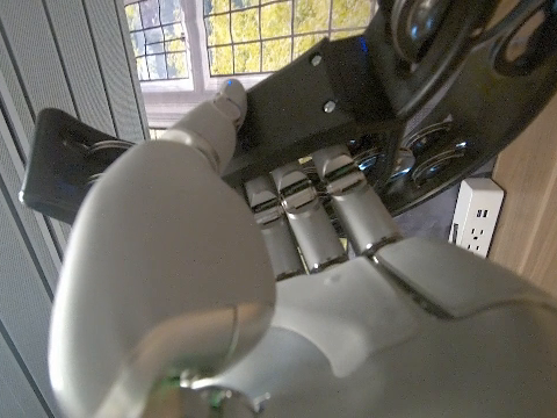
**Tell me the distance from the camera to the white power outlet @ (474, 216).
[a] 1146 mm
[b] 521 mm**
[b]

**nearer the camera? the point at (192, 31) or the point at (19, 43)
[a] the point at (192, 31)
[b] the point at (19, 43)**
[a]

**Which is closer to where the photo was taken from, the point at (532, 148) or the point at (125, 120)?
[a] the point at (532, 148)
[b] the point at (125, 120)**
[a]

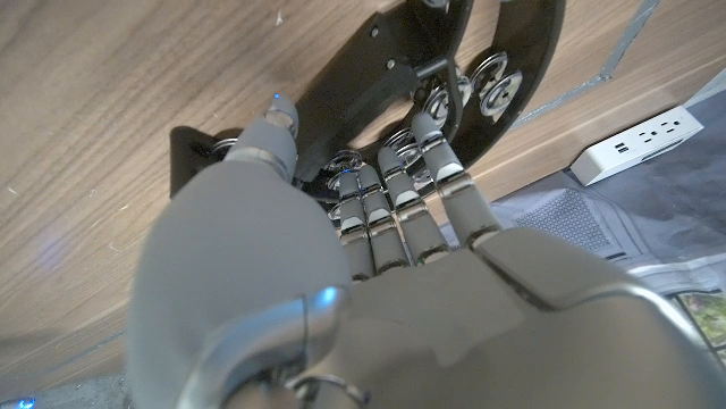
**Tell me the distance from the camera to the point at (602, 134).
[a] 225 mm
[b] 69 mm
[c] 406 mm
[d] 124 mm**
[c]

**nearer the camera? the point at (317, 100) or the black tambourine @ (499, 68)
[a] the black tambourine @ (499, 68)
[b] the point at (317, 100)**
[b]

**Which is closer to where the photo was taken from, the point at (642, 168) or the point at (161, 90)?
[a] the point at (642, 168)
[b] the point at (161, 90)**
[b]

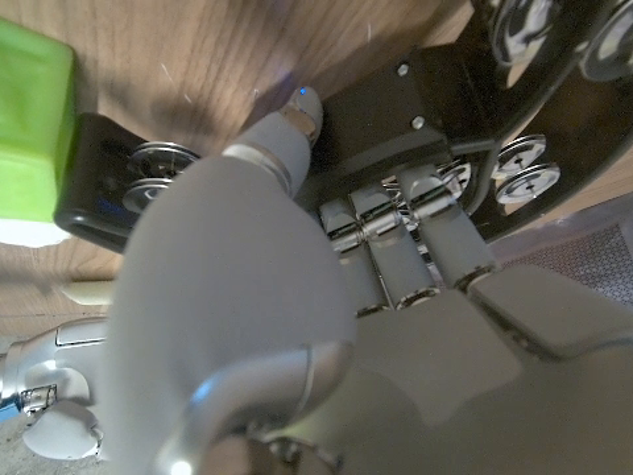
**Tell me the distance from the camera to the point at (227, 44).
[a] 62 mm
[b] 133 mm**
[b]

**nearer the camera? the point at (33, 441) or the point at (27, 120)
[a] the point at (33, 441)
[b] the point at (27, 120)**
[b]

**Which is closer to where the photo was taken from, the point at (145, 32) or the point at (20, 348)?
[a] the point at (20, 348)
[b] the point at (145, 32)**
[b]

